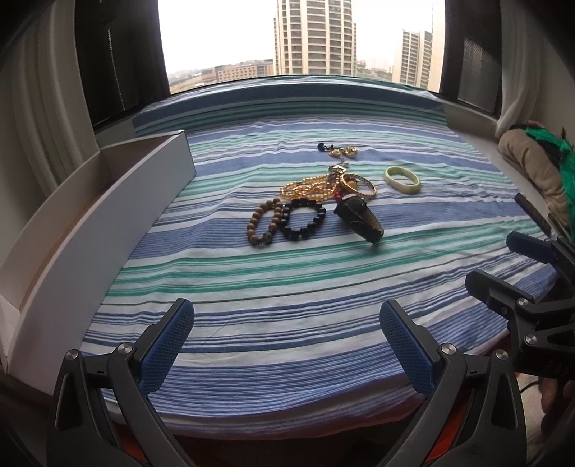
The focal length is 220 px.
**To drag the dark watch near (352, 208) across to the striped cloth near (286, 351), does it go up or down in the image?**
Down.

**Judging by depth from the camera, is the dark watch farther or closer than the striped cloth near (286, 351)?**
Farther.

